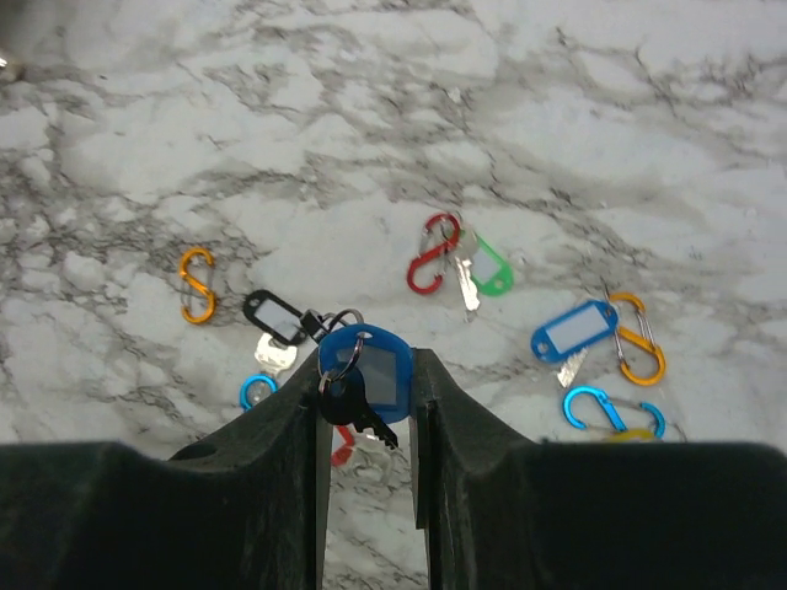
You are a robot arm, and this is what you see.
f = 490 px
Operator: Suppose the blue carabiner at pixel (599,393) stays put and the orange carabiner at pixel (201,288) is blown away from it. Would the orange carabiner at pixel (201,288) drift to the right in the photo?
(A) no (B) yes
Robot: A
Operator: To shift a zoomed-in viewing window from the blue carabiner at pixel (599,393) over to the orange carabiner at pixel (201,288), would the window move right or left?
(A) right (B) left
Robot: B
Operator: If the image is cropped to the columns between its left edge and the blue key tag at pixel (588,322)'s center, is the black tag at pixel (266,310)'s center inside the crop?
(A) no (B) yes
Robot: B
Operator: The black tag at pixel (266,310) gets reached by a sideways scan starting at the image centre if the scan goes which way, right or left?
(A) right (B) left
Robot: B
